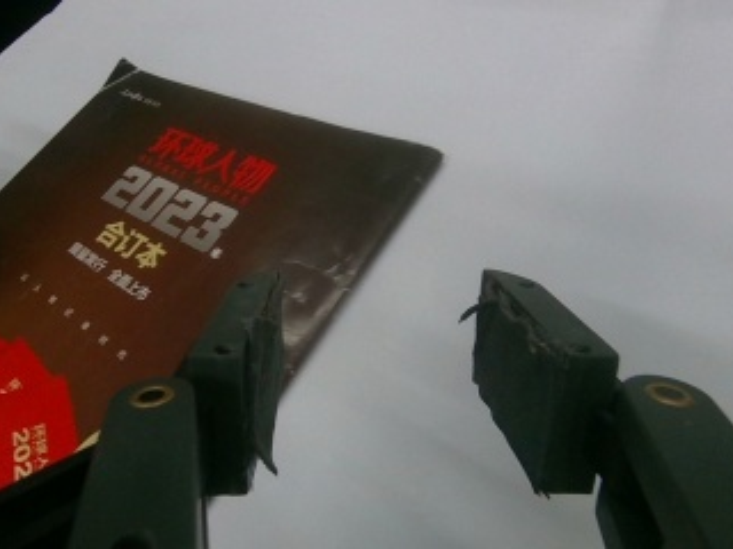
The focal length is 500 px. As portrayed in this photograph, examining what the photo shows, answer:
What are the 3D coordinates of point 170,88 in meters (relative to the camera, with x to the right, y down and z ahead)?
(-0.109, -0.104, 0.269)

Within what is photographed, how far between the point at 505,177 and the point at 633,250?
5.1 centimetres

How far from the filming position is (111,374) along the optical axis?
0.177 m

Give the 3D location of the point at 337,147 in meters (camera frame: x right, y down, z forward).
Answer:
(-0.013, -0.054, 0.213)

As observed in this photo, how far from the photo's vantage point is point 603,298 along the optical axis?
155 mm

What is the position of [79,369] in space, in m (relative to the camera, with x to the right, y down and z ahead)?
(-0.109, 0.036, 0.181)

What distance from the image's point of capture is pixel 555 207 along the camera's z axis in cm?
17.6

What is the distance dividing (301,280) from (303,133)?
78 millimetres

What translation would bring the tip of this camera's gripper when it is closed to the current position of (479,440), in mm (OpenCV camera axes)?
(30, 40, 28)

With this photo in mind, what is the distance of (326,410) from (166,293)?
0.272ft

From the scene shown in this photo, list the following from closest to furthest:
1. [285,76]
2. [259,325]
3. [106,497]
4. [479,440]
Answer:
[106,497], [259,325], [479,440], [285,76]

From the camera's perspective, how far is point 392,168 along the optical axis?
200 millimetres

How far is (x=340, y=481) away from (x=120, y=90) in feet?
0.836

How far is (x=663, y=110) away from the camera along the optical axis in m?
0.187

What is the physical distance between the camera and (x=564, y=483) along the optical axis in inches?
2.99

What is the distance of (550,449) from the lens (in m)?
0.074

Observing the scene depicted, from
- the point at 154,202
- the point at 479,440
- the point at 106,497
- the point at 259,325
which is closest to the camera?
the point at 106,497

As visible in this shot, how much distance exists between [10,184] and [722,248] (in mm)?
319

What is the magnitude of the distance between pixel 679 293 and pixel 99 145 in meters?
0.267

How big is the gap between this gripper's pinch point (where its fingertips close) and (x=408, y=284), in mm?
61

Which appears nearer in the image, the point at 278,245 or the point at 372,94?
the point at 278,245

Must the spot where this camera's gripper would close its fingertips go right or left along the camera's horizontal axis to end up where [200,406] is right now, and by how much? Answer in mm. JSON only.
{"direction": "left", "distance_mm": 26}

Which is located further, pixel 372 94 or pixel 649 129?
pixel 372 94

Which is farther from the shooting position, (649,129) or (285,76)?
(285,76)

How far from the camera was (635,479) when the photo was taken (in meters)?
0.062

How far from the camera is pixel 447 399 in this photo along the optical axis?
5.86 inches

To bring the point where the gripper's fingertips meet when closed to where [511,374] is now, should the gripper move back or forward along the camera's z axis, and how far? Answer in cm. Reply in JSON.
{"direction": "back", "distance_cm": 2.8}
